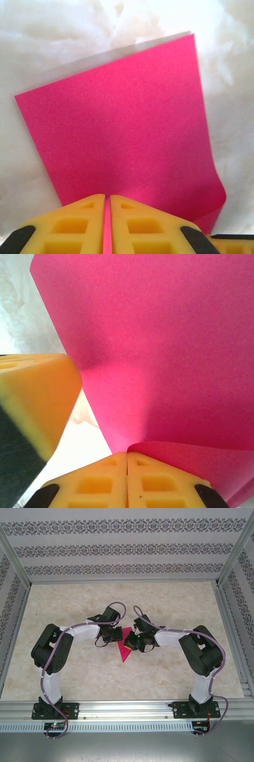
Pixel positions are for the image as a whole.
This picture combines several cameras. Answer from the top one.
[request] Would you say the sheet at (x=120, y=127) lies more than 7 inches from where the camera is?
[reply] No
[request] Distance of point (x=224, y=164) from the lens?
[reply] It's roughly 5.7 inches from the lens.
[request] If I drew a straight line from the sheet at (x=120, y=127) to point (x=62, y=85), how long would it be?
[reply] My estimate is 1.3 inches.
[request] What's the distance from my viewpoint to point (x=231, y=173)?
[reply] Roughly 5.9 inches.
[request] How much farther from the viewer is point (x=168, y=66) than point (x=118, y=206)?
[reply] Point (x=168, y=66) is farther by 1.2 inches.
[request] Estimate depth: point (x=198, y=225).
[reply] Maybe 5.6 inches.
